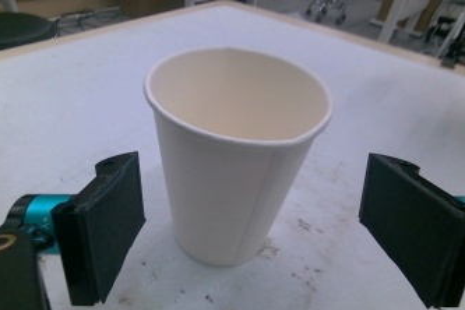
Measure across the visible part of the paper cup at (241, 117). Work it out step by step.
True span ≈ 9.1 cm
Opposite edges: (227, 48), (267, 234)
Span in the image = √((267 − 227)² + (234 − 48)²) = 190 px
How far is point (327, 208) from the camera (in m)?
0.198
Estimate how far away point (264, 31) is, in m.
0.461
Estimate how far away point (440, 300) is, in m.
0.065
